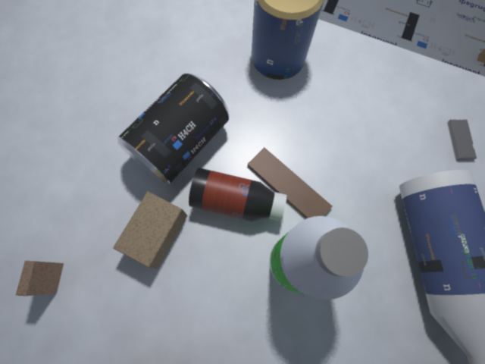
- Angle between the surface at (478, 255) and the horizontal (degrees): 4
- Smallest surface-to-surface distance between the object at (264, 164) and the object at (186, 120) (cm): 5
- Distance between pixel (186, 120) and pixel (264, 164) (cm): 11
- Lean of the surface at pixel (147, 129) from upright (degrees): 83
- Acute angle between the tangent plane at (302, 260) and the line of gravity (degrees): 30
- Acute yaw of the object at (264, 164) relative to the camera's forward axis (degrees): 49
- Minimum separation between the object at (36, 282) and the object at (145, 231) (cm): 7
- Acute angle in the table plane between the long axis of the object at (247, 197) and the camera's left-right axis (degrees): 13
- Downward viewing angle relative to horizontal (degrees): 73
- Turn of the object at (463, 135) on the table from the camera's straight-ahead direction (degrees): 3
